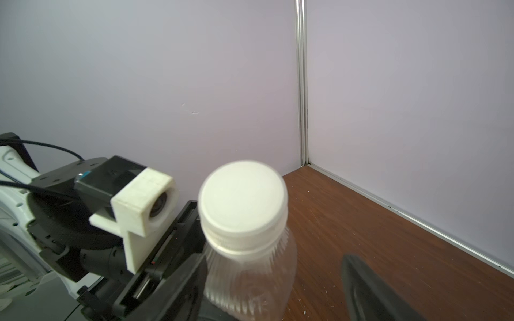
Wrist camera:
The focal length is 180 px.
> Determine the vertical component, in the gripper camera image, of the white cap near column 243, row 192's offset from the gripper's pointing line. No need to be exact. Spell it out.
Up: four centimetres
> Must the end effector translate rightward to align with the white cap near column 243, row 192?
Nope
